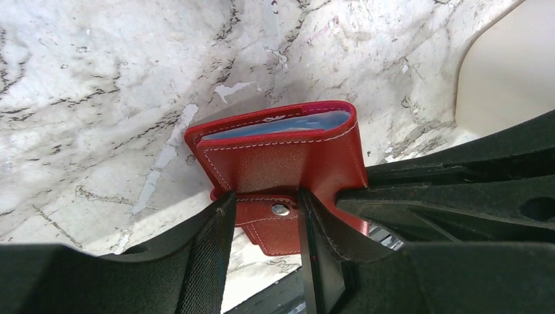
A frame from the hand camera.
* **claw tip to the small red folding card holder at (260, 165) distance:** 2.6 centimetres
